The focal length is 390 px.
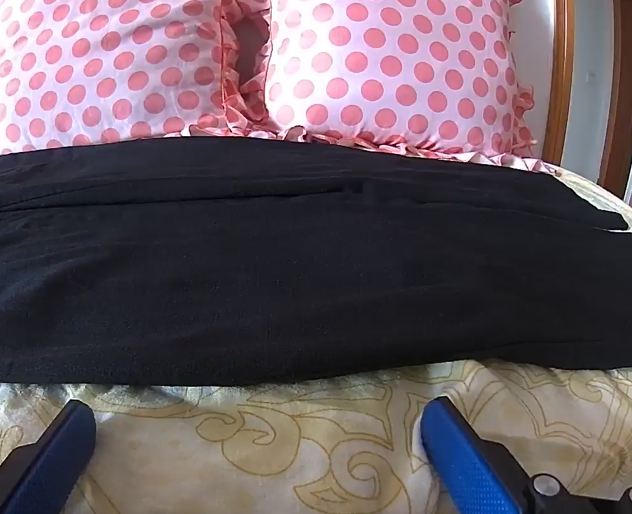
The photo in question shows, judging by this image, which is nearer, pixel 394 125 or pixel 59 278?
pixel 59 278

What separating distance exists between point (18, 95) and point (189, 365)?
1.776 feet

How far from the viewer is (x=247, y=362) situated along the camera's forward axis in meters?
0.119

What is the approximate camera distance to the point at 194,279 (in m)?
0.172

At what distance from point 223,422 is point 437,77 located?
496 mm

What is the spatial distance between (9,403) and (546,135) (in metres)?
0.938

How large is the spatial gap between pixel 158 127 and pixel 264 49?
19.9cm

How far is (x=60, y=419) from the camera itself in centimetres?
8.1

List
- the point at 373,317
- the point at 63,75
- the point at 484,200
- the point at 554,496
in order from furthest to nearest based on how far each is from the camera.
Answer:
the point at 63,75, the point at 484,200, the point at 373,317, the point at 554,496

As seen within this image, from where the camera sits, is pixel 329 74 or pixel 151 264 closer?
pixel 151 264

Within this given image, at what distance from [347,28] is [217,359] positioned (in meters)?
0.467

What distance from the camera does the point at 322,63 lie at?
465 mm

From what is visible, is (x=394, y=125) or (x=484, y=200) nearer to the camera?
(x=484, y=200)

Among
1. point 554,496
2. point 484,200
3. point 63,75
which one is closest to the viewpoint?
point 554,496

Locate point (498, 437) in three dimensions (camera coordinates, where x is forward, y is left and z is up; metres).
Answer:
(0.102, -0.058, -0.053)

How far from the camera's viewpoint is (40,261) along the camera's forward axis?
181 mm

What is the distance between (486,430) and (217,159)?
27.7cm

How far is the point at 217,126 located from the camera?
471 millimetres

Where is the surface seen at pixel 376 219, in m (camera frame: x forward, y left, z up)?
(0.243, -0.038, 0.024)

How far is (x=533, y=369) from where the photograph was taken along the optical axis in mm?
135

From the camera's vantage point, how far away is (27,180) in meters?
0.269

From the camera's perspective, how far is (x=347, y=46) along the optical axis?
451mm

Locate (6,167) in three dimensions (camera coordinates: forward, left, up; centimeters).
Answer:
(35.5, 36.4, 11.9)
